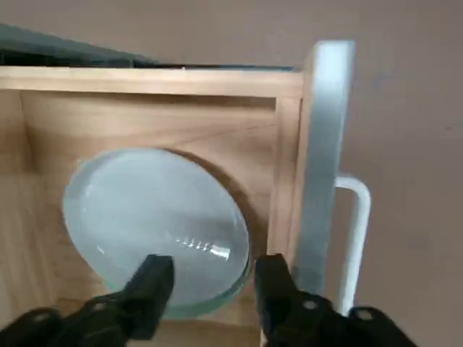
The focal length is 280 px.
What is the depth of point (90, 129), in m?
0.285
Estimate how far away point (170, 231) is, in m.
0.282
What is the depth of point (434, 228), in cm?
42.9
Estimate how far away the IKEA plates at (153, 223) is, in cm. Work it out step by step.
Real span ≈ 18.9 cm
Opposite edges: (99, 154), (219, 306)
Apparent span = √((219 - 99)² + (306 - 154)²) = 194 px
Depth = focal length · real span / apparent span = 280 · 18.9 / 194 = 27.3 cm
